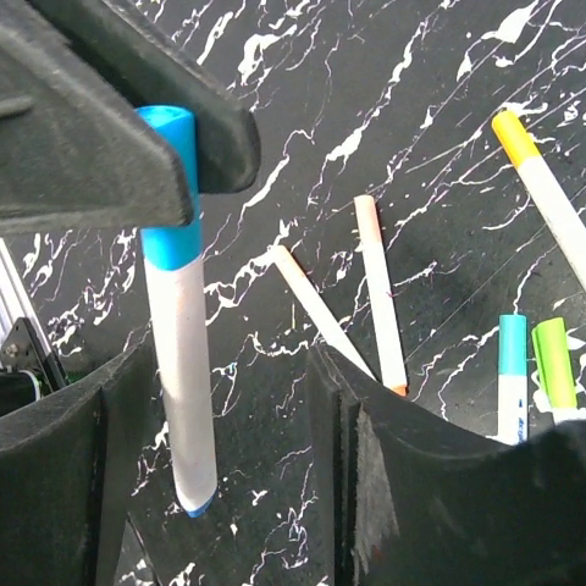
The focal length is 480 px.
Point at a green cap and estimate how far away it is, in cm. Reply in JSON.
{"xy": [551, 342], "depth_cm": 22.5}
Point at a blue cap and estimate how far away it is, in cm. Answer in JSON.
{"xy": [513, 336], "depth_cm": 23.7}
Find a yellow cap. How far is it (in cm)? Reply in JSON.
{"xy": [518, 145], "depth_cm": 24.3}
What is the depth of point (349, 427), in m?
0.084
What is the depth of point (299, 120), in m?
0.341
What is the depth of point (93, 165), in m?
0.085
